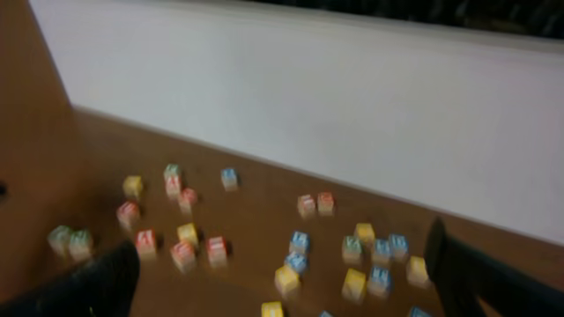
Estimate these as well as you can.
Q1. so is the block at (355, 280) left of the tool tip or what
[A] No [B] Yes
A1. [A] No

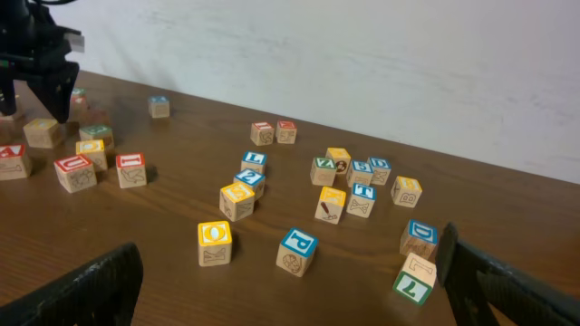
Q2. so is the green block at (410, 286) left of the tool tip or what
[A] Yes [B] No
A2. [B] No

